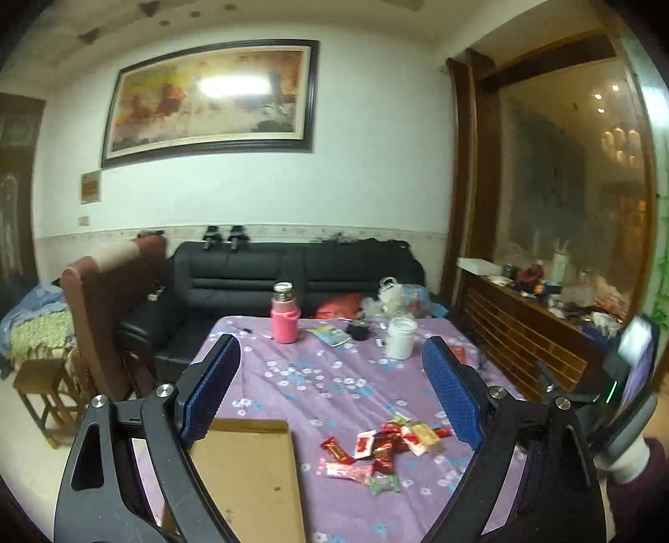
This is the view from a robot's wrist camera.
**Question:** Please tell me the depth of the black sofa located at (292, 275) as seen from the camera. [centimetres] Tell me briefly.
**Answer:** Looks like 170.8 centimeters.

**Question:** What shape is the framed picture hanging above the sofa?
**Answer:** The framed picture is rectangular.

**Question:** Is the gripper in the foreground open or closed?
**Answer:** It is open.

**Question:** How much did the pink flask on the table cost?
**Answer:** Can't tell from the photo.

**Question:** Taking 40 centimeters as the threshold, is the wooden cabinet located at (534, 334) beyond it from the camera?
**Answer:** yes

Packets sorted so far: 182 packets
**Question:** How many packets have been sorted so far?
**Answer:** So far, 182 packets have been sorted.

